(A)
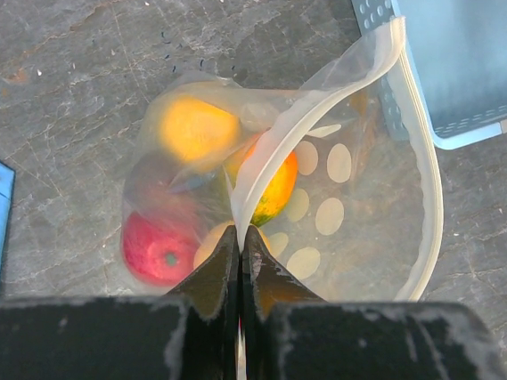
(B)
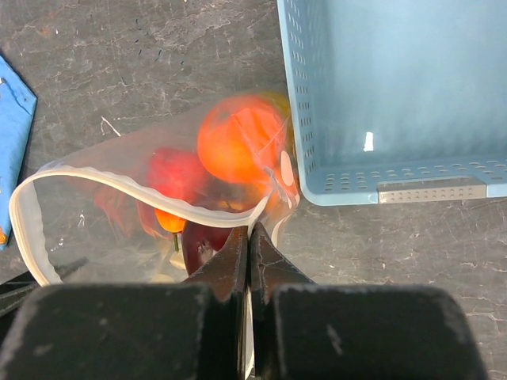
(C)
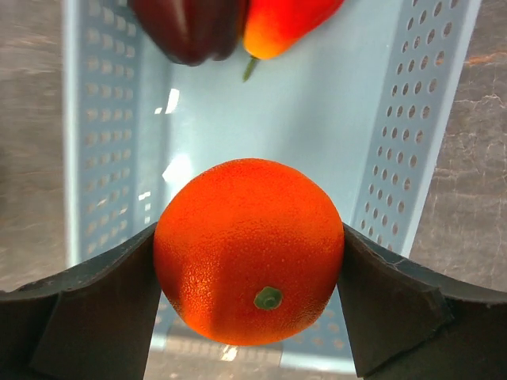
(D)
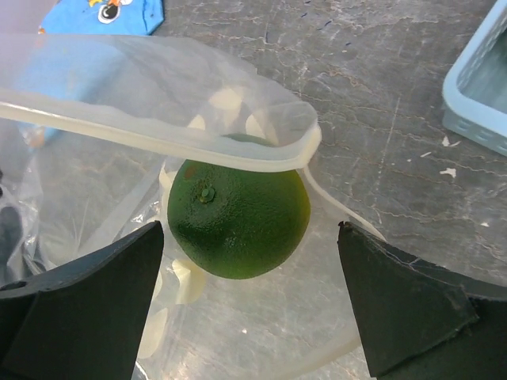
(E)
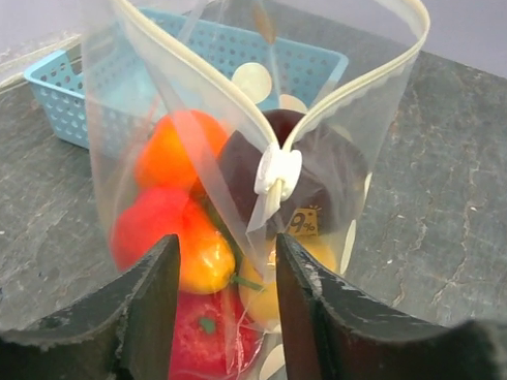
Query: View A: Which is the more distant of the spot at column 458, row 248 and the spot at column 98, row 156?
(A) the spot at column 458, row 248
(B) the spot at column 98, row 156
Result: (A) the spot at column 458, row 248
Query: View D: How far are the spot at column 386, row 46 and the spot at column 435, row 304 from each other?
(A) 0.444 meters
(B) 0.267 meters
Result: (B) 0.267 meters
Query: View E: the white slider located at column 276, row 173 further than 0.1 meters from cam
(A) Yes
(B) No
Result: (A) Yes
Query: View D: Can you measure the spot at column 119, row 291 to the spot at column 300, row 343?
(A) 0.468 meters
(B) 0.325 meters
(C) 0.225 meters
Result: (C) 0.225 meters
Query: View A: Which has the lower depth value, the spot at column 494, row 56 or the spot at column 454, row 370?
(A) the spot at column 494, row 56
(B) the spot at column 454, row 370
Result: (B) the spot at column 454, row 370
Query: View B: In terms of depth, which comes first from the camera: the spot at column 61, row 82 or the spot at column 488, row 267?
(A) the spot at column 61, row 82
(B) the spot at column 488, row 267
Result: (B) the spot at column 488, row 267
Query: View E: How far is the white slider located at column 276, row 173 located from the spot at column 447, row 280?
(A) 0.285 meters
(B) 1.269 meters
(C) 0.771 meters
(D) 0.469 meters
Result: (A) 0.285 meters
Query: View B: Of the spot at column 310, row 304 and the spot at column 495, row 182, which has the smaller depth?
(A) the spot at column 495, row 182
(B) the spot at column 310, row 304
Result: (B) the spot at column 310, row 304
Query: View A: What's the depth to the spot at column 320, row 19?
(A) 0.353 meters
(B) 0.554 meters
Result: (A) 0.353 meters
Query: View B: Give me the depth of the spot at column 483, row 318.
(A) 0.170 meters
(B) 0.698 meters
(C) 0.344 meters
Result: (C) 0.344 meters
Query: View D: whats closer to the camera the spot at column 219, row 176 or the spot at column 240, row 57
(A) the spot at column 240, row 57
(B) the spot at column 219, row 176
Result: (B) the spot at column 219, row 176
